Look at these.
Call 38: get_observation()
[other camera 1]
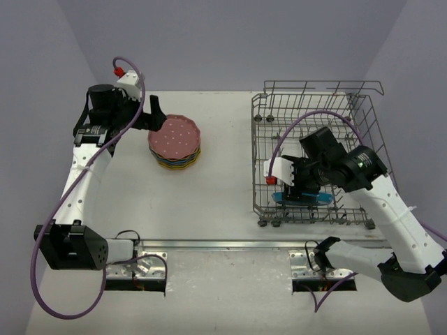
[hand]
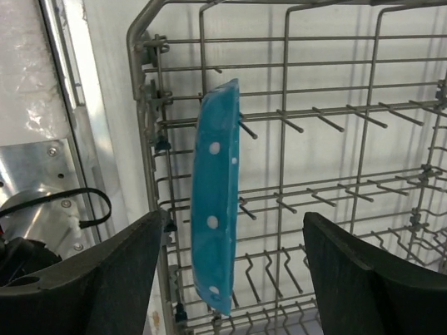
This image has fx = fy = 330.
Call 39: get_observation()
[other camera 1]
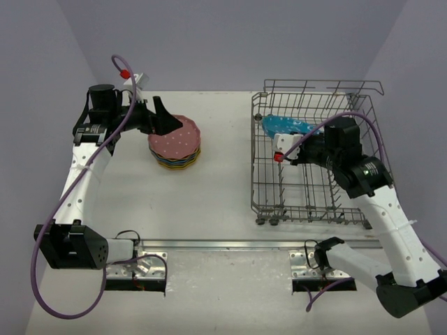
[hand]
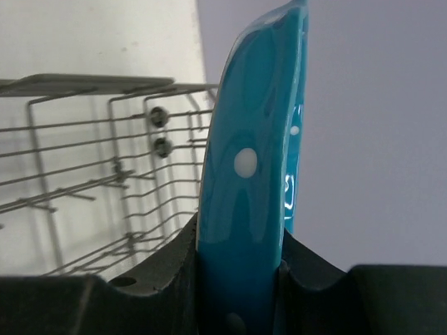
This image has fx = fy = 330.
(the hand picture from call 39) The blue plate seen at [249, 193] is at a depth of 3.4 inches.
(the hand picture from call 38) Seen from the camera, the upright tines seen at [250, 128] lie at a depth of 15.5 inches.
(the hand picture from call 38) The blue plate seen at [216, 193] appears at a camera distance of 7.9 inches.
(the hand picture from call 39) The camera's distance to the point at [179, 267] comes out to 3.3 inches.
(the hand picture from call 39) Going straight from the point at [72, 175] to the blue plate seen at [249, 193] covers 16.2 inches.
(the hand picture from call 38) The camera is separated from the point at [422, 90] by 16.7 inches.
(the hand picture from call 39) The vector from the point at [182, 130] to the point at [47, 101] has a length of 9.5 inches.
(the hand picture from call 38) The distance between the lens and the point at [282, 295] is 19.5 inches.
